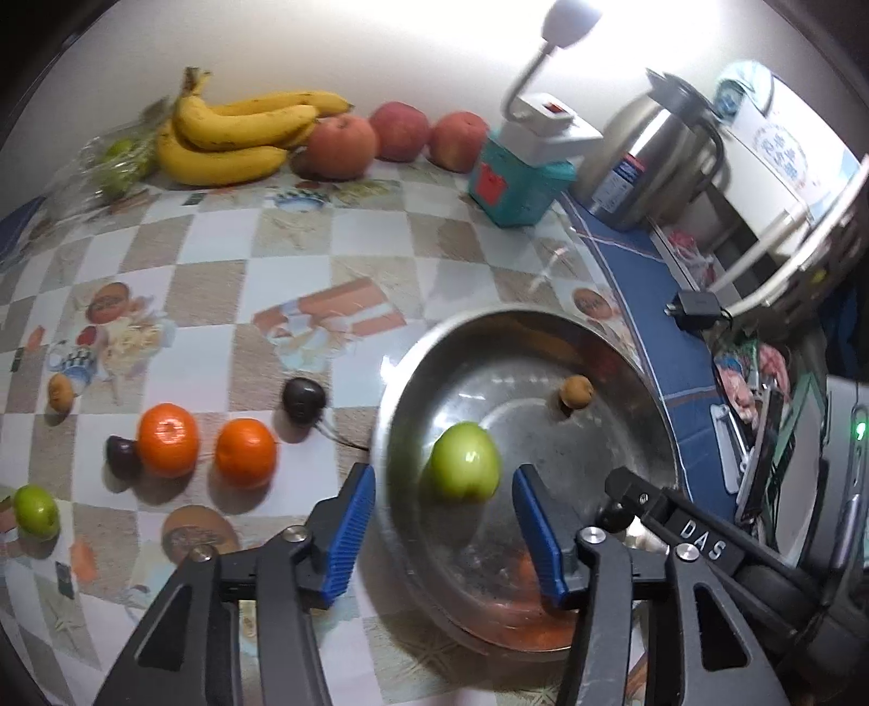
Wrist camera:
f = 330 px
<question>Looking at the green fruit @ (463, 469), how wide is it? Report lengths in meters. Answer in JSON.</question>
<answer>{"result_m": 0.04}</answer>
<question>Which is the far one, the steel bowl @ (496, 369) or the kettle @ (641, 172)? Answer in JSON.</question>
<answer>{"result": "kettle"}</answer>
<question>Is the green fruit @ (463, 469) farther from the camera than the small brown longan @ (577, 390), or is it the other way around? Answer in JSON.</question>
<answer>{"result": "small brown longan"}</answer>
